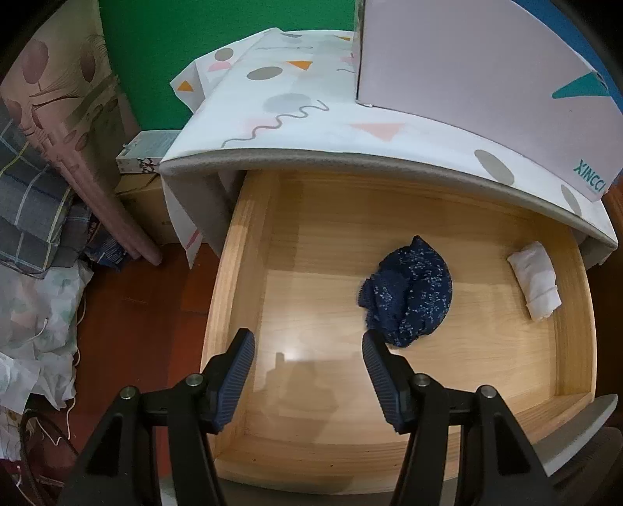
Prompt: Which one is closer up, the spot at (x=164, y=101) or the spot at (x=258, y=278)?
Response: The spot at (x=258, y=278)

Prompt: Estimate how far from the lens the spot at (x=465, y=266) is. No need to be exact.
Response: 232 millimetres

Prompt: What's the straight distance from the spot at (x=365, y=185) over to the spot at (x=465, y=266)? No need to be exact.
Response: 154 millimetres

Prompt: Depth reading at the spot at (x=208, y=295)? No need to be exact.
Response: 564 millimetres

